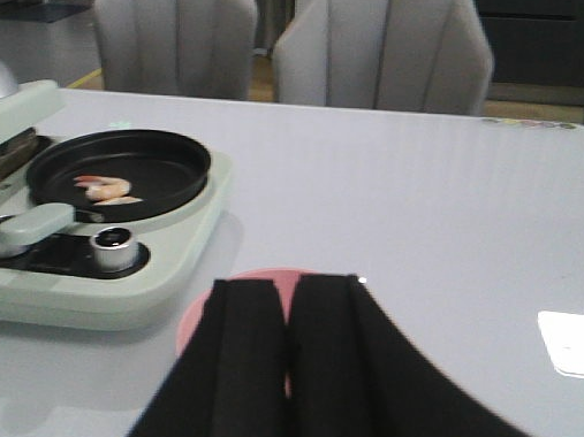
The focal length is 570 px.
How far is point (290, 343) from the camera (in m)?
0.09
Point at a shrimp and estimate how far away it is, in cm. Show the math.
Pixel: (104, 189)
Opposite edges: (85, 188), (130, 188)
Apparent span = 130 − 85 = 45 px
Actual span ≈ 3.8 cm
Distance from the camera = focal length × actual span ÷ apparent span = 570 × 3.8 ÷ 45 = 48.1 cm
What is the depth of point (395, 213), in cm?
61.3
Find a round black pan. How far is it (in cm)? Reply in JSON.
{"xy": [165, 166], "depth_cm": 57.6}
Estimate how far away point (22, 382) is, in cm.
39.3
